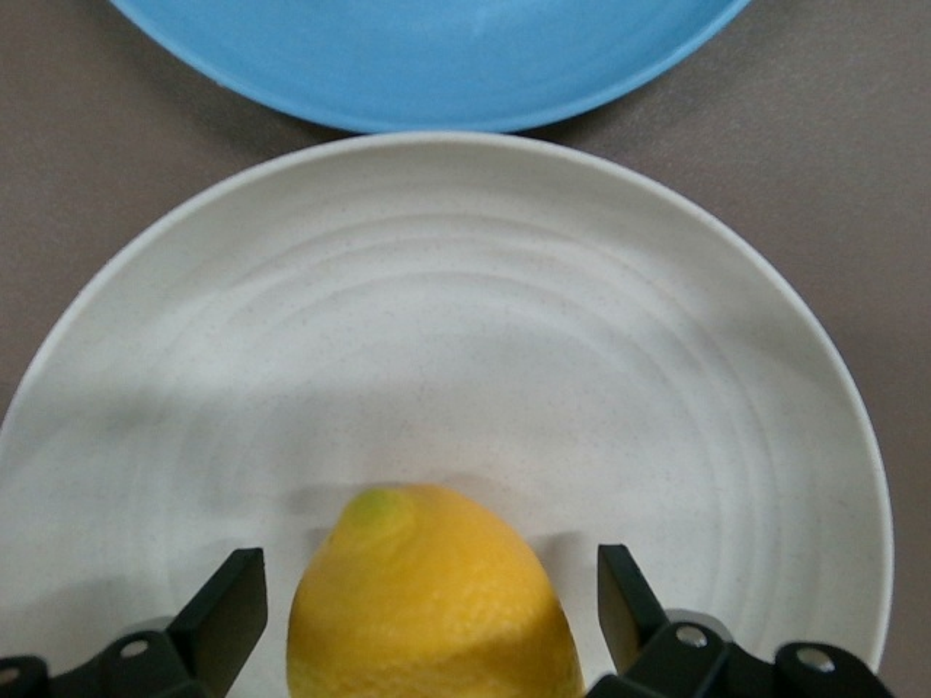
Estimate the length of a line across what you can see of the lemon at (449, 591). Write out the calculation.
Actual size ~ 6.0 cm
Opposite edges: (297, 591), (554, 591)
Apparent size = 554 - 297 = 257 px
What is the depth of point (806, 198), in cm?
15.7
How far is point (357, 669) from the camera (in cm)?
11.3
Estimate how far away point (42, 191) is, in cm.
15.7
